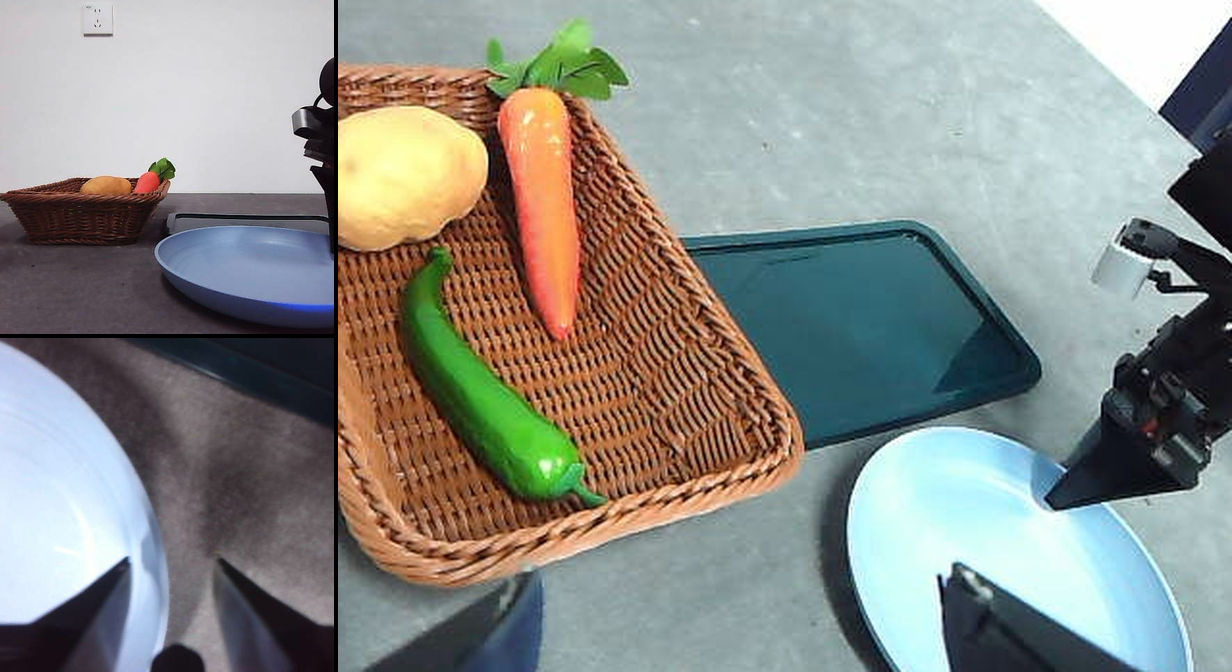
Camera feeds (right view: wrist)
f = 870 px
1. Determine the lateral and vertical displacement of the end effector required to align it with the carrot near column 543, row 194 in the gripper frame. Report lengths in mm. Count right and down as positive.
-107, -21
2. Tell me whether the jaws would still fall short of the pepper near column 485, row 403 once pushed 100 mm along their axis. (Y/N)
Y
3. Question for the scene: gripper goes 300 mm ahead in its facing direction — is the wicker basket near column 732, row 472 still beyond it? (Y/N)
N
